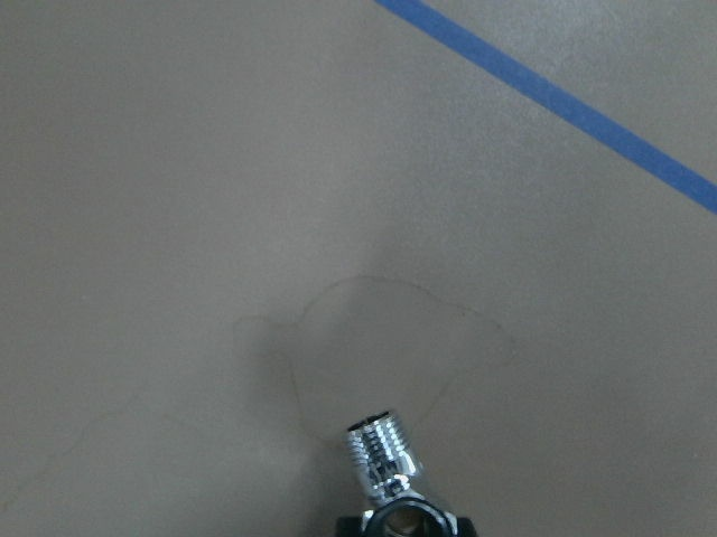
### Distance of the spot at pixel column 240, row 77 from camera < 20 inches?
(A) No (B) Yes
(B)

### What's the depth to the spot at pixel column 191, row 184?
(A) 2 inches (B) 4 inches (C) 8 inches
(C)

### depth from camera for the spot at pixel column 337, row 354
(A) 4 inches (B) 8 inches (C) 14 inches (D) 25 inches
(B)

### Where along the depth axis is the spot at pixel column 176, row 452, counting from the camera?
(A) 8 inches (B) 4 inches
(A)

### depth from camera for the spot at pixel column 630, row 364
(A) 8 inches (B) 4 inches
(A)

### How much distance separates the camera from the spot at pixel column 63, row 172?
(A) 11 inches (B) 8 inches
(B)

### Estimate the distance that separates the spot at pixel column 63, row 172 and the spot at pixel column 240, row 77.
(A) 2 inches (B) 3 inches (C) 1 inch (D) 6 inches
(B)

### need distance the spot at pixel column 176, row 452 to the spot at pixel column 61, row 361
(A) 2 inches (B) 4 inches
(A)

